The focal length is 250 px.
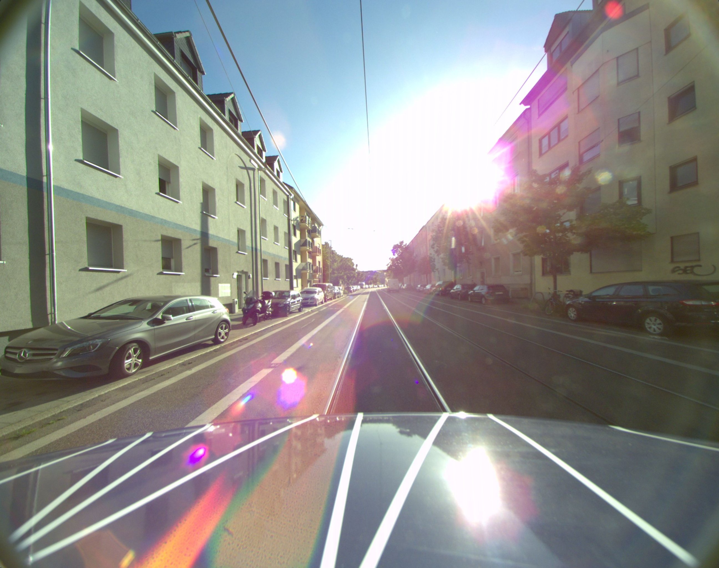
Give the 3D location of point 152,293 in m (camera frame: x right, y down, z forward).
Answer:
(-7.72, 0.25, 9.34)

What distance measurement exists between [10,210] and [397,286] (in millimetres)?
42683

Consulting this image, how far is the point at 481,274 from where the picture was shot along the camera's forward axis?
90.8ft

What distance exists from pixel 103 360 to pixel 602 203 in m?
17.8

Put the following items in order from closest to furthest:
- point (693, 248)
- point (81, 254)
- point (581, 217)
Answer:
point (81, 254) → point (693, 248) → point (581, 217)

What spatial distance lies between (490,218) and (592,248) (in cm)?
1467

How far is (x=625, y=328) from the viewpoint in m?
7.79

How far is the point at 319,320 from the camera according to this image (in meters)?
13.0

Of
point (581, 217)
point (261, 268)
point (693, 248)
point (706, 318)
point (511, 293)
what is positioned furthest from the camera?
point (511, 293)

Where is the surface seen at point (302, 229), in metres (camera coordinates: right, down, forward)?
(-7.29, -7.21, 31.71)

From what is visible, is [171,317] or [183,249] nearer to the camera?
[171,317]

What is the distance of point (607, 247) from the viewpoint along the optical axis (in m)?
12.5

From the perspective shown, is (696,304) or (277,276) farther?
(277,276)

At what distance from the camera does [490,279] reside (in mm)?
25278

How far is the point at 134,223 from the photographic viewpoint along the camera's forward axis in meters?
8.72

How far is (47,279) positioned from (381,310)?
44.0 ft

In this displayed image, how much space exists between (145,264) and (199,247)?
303cm

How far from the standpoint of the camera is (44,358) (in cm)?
387

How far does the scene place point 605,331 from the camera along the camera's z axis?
842 centimetres

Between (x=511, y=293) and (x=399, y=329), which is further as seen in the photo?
(x=511, y=293)

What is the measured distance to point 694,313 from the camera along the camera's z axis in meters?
6.07

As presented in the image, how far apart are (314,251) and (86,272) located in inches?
1104

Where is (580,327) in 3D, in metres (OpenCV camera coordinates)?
(8.06, 1.49, 9.27)
